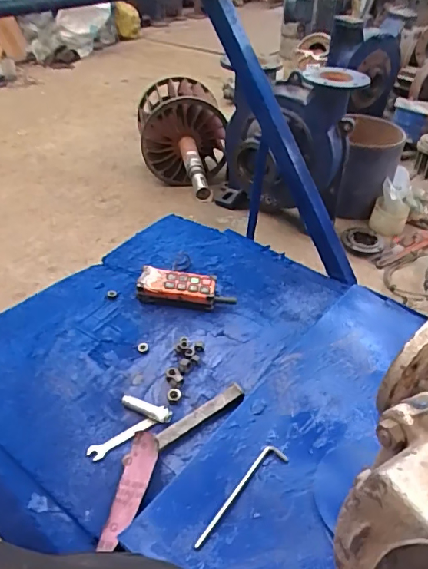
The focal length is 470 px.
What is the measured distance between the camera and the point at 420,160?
2.031 meters

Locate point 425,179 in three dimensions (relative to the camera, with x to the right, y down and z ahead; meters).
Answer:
(0.905, -0.451, 2.031)

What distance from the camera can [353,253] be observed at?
1.542 m

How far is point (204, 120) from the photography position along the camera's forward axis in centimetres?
160.0

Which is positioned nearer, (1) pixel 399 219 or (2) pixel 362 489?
(2) pixel 362 489

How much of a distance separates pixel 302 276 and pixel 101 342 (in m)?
0.472

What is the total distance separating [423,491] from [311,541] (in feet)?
1.097

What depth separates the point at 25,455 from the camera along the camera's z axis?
2.381 ft

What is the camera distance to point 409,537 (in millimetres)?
362

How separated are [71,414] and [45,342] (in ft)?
0.568

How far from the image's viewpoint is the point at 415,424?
0.431 meters

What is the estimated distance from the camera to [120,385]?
0.822 metres

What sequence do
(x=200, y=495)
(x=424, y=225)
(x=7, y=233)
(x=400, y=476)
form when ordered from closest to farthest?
(x=400, y=476)
(x=200, y=495)
(x=7, y=233)
(x=424, y=225)

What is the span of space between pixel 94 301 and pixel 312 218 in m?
0.764

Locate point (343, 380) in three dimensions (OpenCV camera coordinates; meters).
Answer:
(0.230, 0.170, 0.838)

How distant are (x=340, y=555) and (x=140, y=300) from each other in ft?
2.024

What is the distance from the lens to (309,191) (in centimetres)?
106.5

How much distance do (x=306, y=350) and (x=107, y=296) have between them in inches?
16.43

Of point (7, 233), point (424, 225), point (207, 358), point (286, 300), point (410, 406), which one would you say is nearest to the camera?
point (410, 406)

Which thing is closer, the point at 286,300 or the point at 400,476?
the point at 400,476

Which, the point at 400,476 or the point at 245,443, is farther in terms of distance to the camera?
the point at 245,443

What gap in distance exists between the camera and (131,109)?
7.401 ft

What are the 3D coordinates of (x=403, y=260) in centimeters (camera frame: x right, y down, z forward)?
(61.5, -7.7, 154.1)
